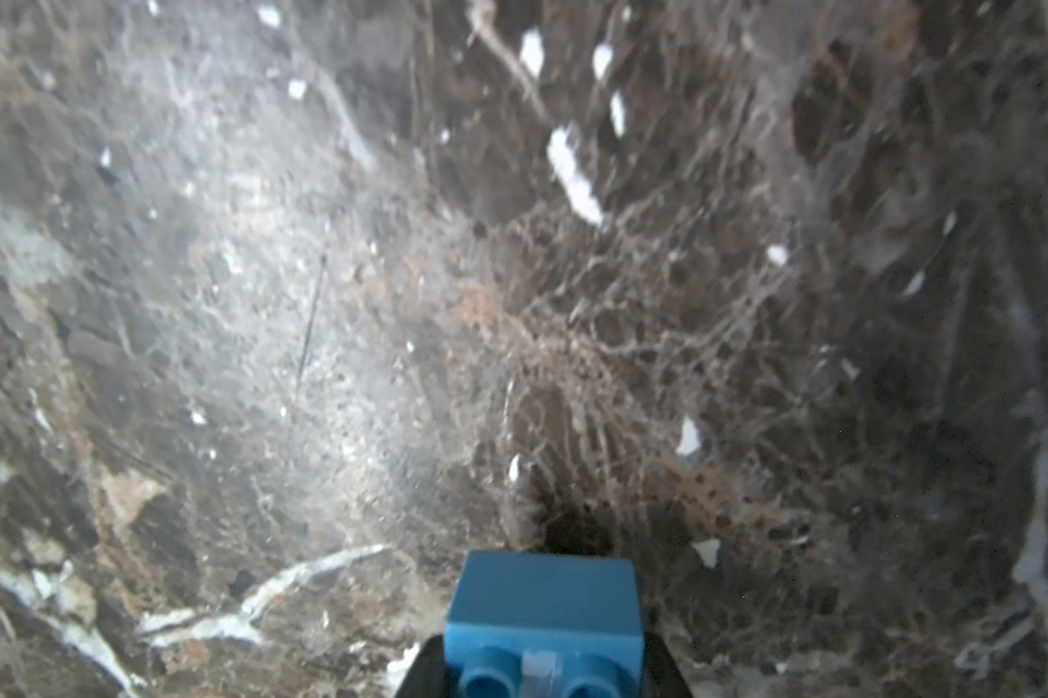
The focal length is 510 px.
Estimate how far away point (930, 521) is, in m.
0.120
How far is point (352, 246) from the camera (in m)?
0.105
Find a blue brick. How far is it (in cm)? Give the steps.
Position in the image: (543, 621)
Edges: (448, 672), (637, 684)
Size in the image = √((637 − 448)² + (684 − 672)²) = 189 px
True size ≈ 3.1 cm
Distance from the camera = focal length × true size / size in the image = 510 × 3.1 / 189 = 8.4 cm
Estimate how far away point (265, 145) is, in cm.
10.1
